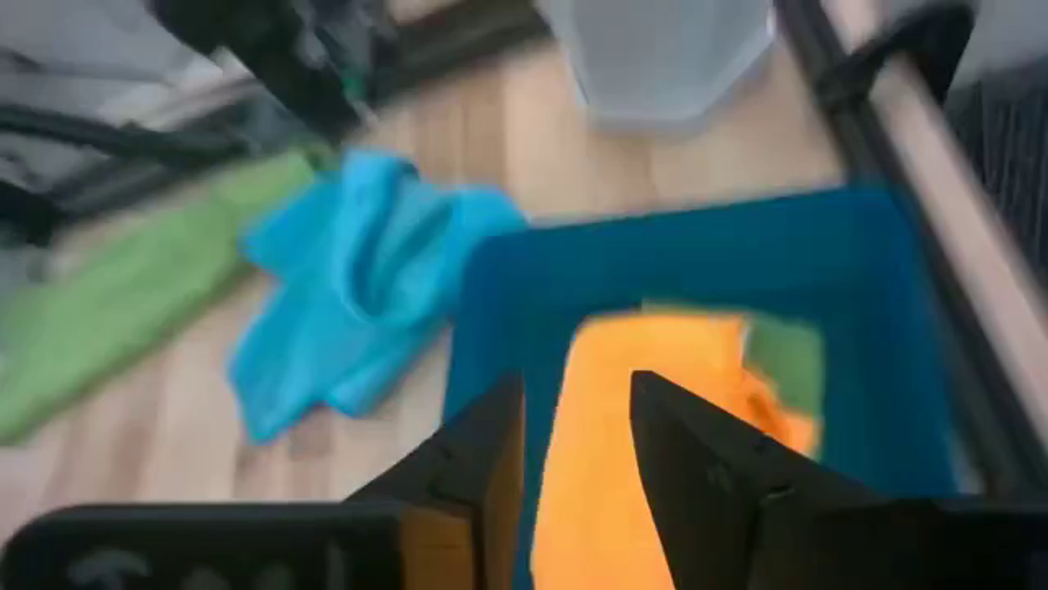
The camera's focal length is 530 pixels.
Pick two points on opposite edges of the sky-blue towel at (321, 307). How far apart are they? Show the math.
Actual size ≈ 20.0 cm
Edges: (239, 404), (427, 184)
Size in pixels = √((427 − 239)² + (404 − 184)²) = 289 px
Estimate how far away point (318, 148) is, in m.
0.434
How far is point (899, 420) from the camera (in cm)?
20.1
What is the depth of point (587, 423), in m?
0.218
